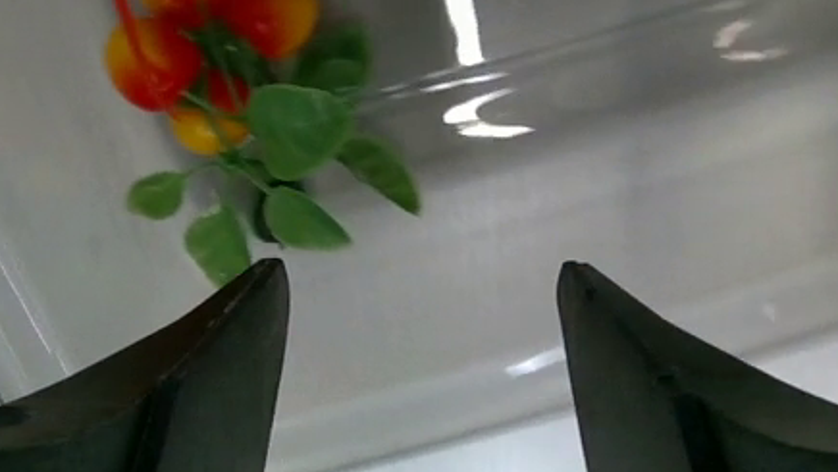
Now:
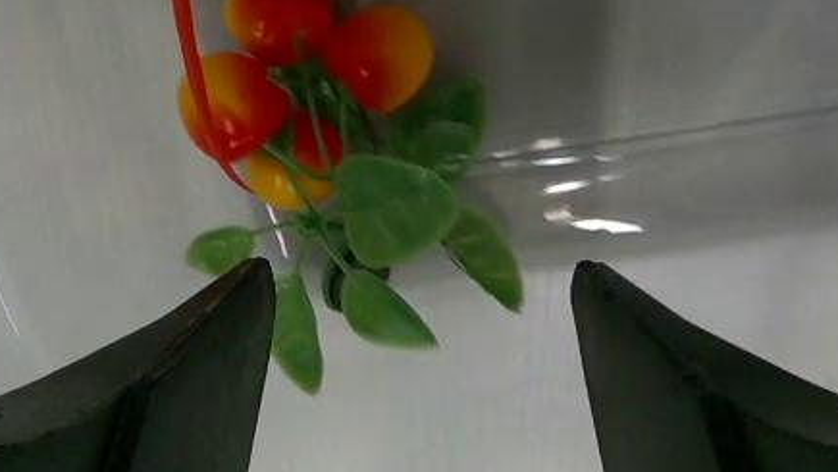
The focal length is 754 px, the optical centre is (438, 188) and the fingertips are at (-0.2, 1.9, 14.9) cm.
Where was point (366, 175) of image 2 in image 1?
[272, 103]
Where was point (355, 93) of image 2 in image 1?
[255, 45]
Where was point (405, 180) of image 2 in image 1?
[305, 102]
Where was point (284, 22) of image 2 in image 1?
out of view
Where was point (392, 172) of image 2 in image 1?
[292, 97]
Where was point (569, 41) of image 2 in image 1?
out of view
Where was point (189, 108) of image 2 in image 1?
[117, 65]
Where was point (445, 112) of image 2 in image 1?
[335, 54]
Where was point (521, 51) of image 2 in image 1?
out of view
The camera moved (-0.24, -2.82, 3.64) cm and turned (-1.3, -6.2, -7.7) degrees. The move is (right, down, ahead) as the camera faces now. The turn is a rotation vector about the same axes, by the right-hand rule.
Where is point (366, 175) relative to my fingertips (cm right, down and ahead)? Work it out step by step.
Match in image 1: (272, 103)
Lens distortion: small
With the camera's turn undone = (272, 103) rotated by (1.3, 6.2, 7.7) degrees = (369, 71)
Shift in y = 71 − 175 = -104 px
Pixels from centre = 71 − 188 = -117 px
Depth = (focal length × move down − pixels from centre × move ahead) / shift = (754 × (-2.82) − (-117) × 3.64) / (-104) = (-2126.28 − (-425.88)) / (-104) = -1700.4 / (-104) = 16.4 cm
Right of the camera = (x − centre x) × depth / focal length = (366 − 438) × 16.4 / 754 = -1.6 cm
Down from the camera = (y − centre y) × depth / focal length = (175 − 188) × 16.4 / 754 = -0.3 cm
From the fingertips = (right, down, depth) − fingertips = (-1.6, -0.3, 16.4) − (-0.2, 1.9, 14.9) = (-1.4, -2.2, 1.5) cm
Would the fingertips close on that exact spot? no
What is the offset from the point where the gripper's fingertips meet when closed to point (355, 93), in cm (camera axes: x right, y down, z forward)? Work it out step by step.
Match in image 1: (255, 45)
Lens distortion: small
With the camera's turn undone = (255, 45) rotated by (1.3, 6.2, 7.7) degrees = (360, 13)
Shift in y = 13 − 93 = -80 px
Pixels from centre = 13 − 188 = -175 px
Depth = (focal length × move down − pixels from centre × move ahead) / shift = (754 × (-2.82) − (-175) × 3.64) / (-80) = (-2126.28 − (-637)) / (-80) = -1489.28 / (-80) = 18.6 cm
Right of the camera = (x − centre x) × depth / focal length = (355 − 438) × 18.6 / 754 = -2.0 cm
Down from the camera = (y − centre y) × depth / focal length = (93 − 188) × 18.6 / 754 = -2.3 cm
From the fingertips = (right, down, depth) − fingertips = (-2.0, -2.3, 18.6) − (-0.2, 1.9, 14.9) = (-1.8, -4.2, 3.7) cm
Would the fingertips close on that exact spot? no
